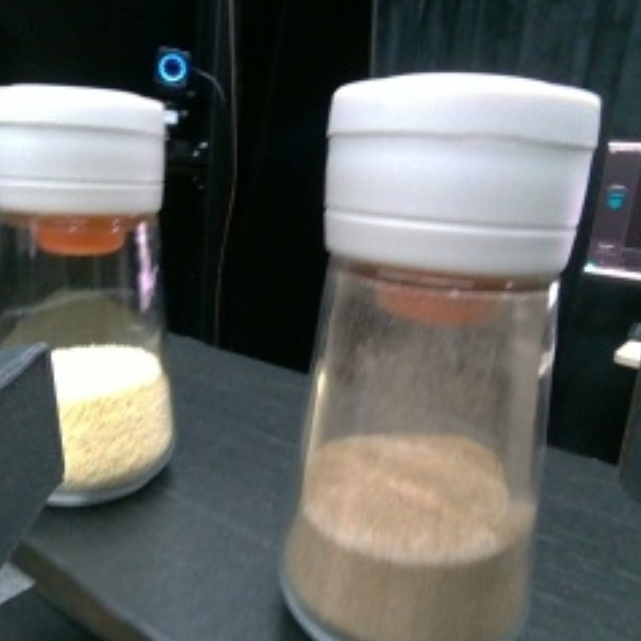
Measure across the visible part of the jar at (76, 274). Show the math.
Real size: about 12.9 cm
Opposite edges: (70, 87), (84, 502)
Apparent size = sqrt((84 - 70)^2 + (502 - 87)^2) = 415 px
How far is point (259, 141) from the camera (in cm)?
122.2
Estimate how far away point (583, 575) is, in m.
0.182
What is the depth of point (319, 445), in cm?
13.6
